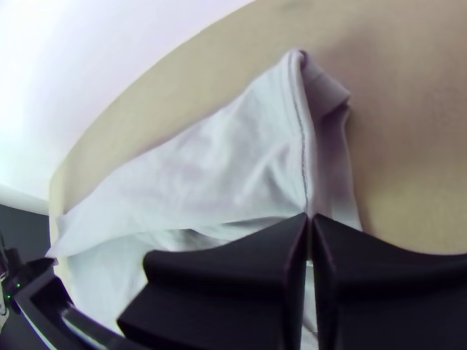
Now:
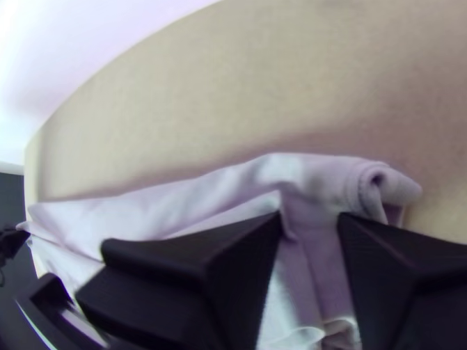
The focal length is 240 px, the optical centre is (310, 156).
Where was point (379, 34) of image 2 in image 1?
[319, 20]
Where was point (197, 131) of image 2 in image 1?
[200, 110]
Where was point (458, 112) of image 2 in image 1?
[382, 51]
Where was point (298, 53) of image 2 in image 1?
[265, 45]
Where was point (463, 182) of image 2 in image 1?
[397, 97]
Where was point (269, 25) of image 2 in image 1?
[247, 33]
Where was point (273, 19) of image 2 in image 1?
[249, 29]
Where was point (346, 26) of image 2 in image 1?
[296, 21]
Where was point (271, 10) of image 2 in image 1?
[248, 24]
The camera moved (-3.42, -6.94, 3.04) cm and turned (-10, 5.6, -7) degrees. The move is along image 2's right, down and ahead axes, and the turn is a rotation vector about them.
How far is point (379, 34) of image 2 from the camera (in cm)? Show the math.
In image 1: (319, 20)
Lens distortion: too large to triangulate
Depth by eye ≈ 12.4 cm
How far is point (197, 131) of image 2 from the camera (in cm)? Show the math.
In image 1: (200, 110)
Lens distortion: too large to triangulate
Depth by eye ≈ 14.1 cm
